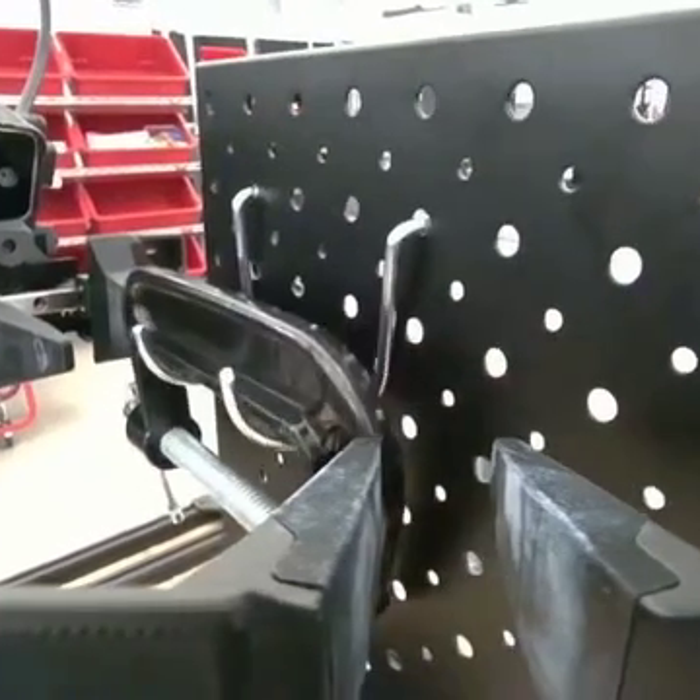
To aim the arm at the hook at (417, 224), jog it zero centimetres to the left and three centimetres up.
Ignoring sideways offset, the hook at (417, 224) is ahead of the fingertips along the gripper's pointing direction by four centimetres.
